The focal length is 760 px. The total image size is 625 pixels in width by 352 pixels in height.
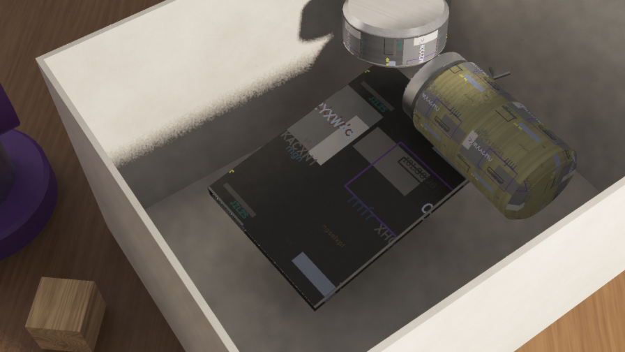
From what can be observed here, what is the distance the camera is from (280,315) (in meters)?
0.643

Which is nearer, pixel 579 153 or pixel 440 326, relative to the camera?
pixel 440 326

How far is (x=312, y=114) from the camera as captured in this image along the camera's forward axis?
66.3 cm

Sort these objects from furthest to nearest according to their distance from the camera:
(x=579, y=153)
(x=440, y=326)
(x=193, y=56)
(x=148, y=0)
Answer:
(x=148, y=0)
(x=579, y=153)
(x=193, y=56)
(x=440, y=326)

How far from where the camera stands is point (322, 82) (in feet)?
2.401

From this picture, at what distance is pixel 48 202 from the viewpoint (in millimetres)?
690

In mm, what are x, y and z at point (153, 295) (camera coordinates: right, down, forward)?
(-131, 99, 630)

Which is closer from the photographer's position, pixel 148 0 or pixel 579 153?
pixel 579 153

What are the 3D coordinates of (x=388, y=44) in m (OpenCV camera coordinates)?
(0.059, -0.101, 0.585)

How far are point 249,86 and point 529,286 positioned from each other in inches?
11.93

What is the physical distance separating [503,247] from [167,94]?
322 millimetres

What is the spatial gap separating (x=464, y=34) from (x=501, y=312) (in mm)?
363

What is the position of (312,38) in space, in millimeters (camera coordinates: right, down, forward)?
(0, -121, 675)

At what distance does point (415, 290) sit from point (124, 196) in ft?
0.963

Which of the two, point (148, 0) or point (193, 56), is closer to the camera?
point (193, 56)

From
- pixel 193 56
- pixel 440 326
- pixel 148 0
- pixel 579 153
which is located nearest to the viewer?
pixel 440 326

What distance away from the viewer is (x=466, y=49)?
78.4cm

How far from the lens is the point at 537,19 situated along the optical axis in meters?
0.672

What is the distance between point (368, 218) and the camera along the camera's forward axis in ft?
2.010

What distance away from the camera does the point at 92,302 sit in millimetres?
616

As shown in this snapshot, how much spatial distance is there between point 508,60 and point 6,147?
0.481 m

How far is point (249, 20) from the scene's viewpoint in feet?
2.002

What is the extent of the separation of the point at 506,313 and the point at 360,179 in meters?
0.175
